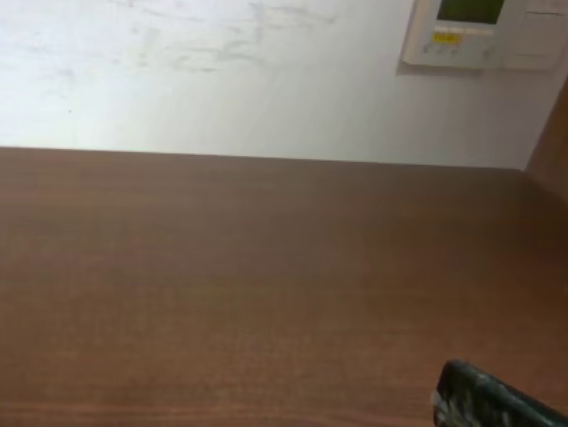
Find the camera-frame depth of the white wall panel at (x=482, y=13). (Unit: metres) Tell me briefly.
It's 0.599m away.
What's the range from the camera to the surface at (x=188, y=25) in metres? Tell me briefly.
It's about 0.537m away.
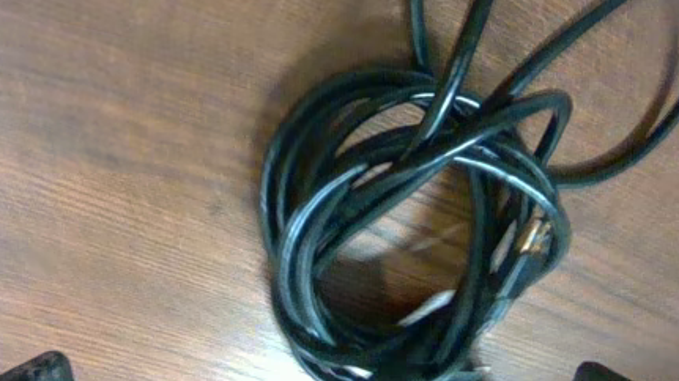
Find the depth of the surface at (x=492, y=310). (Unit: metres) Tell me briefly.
It's 0.191m away.
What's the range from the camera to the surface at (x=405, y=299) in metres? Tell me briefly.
It's about 0.209m away.
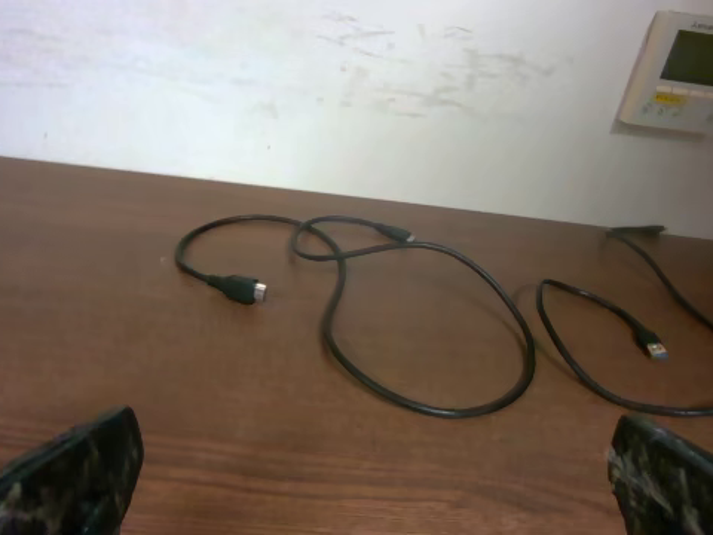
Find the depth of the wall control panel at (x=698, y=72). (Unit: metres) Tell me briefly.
It's 0.523m away.
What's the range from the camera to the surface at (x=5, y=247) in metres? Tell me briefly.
It's about 0.437m away.
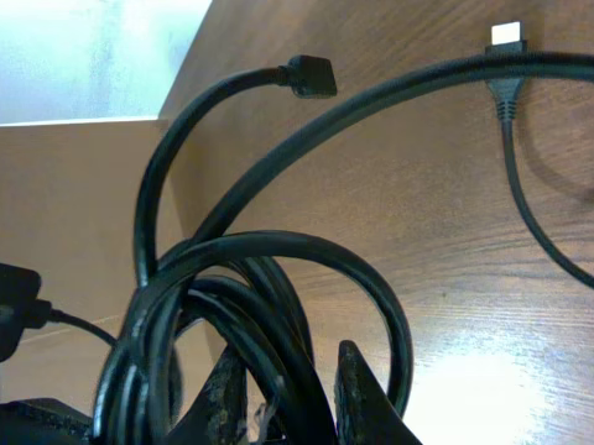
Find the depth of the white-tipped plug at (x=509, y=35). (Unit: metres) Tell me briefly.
It's 0.223m away.
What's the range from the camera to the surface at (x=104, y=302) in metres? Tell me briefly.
It's about 0.804m away.
